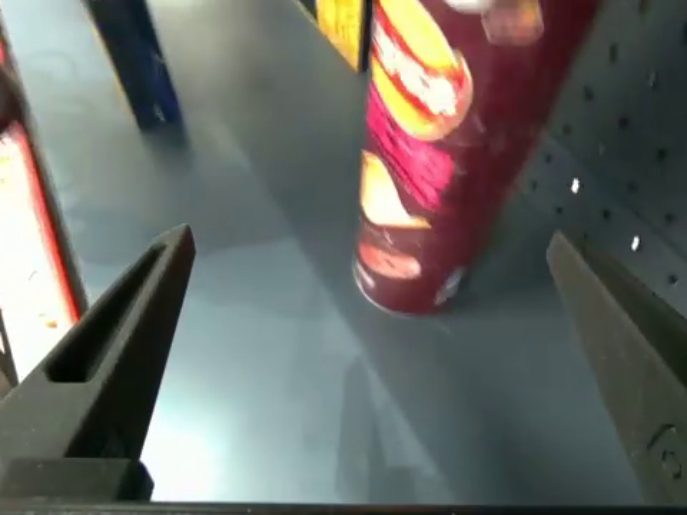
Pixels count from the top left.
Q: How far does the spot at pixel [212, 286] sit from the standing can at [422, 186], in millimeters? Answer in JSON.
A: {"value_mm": 163}
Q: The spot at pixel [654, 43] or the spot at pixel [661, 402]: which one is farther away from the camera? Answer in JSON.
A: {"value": "spot at pixel [654, 43]"}
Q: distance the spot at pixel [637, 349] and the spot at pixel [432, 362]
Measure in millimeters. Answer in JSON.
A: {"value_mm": 190}
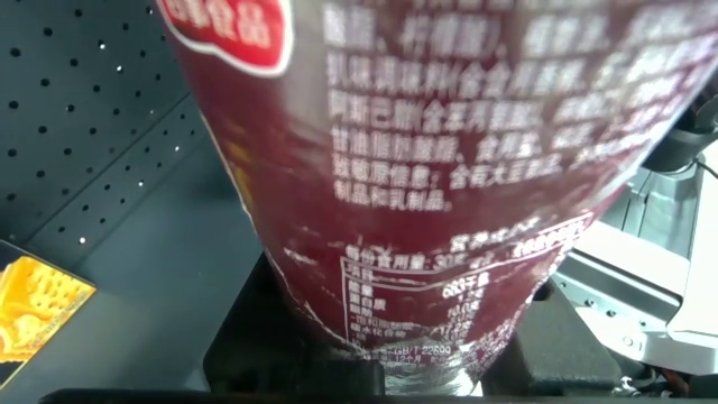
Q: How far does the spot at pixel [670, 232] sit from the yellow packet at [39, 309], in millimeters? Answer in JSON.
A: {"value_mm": 654}
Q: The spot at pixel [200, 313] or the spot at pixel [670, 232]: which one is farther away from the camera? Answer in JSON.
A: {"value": "spot at pixel [670, 232]"}
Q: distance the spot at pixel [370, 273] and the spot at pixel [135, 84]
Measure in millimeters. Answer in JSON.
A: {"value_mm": 330}
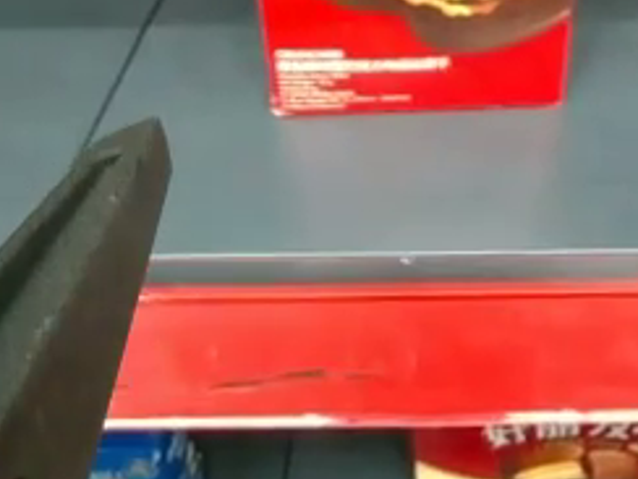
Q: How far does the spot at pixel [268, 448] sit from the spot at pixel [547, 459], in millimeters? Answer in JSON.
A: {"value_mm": 206}
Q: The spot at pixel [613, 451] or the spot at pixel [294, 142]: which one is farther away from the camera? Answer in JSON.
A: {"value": "spot at pixel [613, 451]"}
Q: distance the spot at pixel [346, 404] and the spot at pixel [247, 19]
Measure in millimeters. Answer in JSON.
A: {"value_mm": 162}
